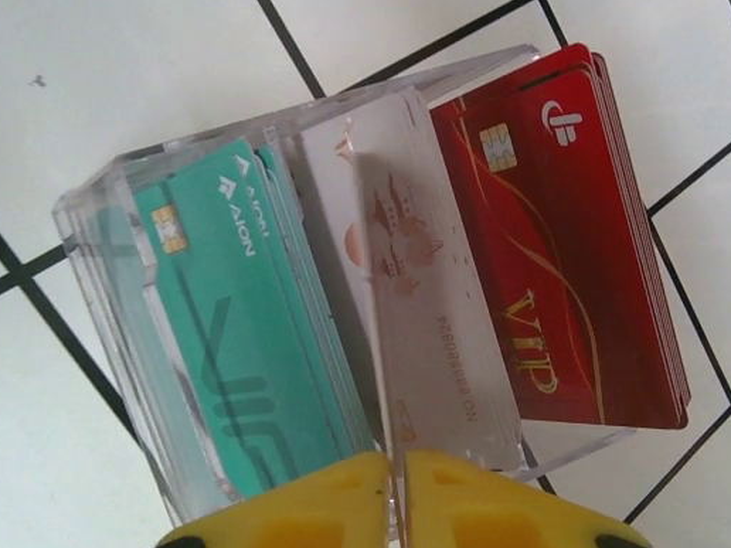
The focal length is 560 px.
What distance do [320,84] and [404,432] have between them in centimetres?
11.2

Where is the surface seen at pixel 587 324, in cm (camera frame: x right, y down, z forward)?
(5.4, 1.2, 13.5)

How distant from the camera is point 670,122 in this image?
232 millimetres

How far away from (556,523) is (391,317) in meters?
0.066

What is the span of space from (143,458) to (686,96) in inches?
9.89

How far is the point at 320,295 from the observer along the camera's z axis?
0.123 m

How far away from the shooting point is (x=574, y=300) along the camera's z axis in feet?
0.443

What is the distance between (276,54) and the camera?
0.570 ft

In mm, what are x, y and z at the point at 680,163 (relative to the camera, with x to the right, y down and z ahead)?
(136, -47, 234)

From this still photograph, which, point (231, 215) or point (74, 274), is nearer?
point (231, 215)

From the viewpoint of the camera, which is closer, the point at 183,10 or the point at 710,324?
the point at 183,10

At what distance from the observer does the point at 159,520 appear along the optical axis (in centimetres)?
16.1

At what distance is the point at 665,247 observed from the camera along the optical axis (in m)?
0.231

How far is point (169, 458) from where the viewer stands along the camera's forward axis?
6.10 inches

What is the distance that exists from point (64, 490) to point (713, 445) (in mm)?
251

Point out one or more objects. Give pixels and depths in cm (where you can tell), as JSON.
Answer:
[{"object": "whitish card", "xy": [422, 309], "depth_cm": 12.7}, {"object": "clear box", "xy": [105, 225]}]

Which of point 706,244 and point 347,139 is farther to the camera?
point 706,244

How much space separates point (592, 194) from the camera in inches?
4.88
